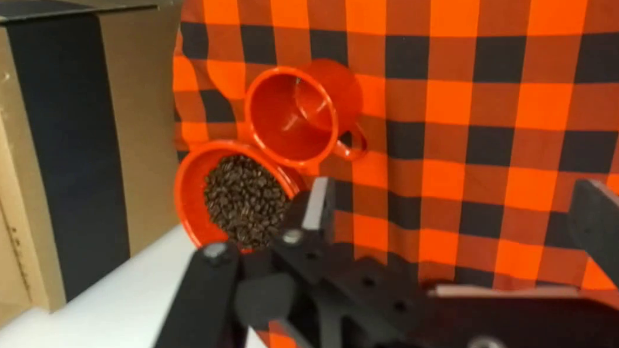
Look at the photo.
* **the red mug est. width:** 4.2 inches
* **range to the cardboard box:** 24.0 inches
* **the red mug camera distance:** 14.8 inches
